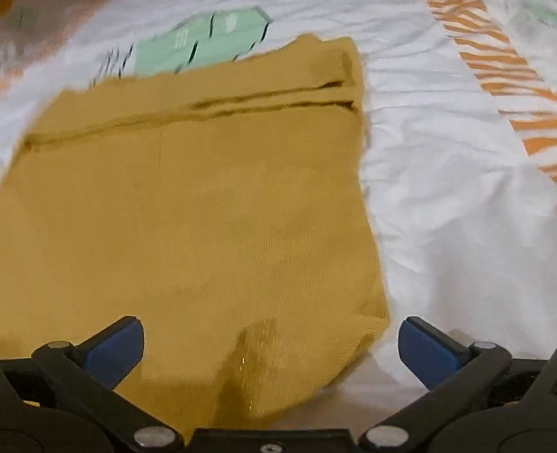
Of the spot at pixel (x=28, y=441) and the spot at pixel (x=9, y=327), the more distant from the viewpoint is the spot at pixel (x=9, y=327).
From where the picture was taken, the spot at pixel (x=33, y=143) is about 39.6 centimetres away.
Between the spot at pixel (x=300, y=198) and the spot at pixel (x=289, y=155), the object deeper in the scene is the spot at pixel (x=289, y=155).
